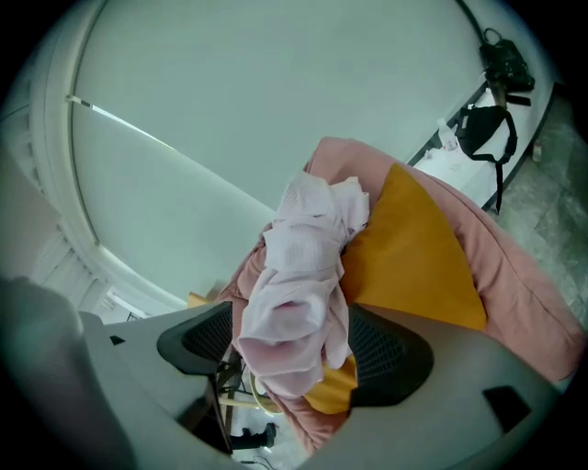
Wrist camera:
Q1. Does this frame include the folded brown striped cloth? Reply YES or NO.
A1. NO

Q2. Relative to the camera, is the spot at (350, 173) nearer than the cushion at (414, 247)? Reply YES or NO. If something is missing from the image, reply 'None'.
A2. NO

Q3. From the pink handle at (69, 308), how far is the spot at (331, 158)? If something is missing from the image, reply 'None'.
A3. None

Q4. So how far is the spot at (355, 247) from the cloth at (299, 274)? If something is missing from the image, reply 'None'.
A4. About 109 millimetres apart.

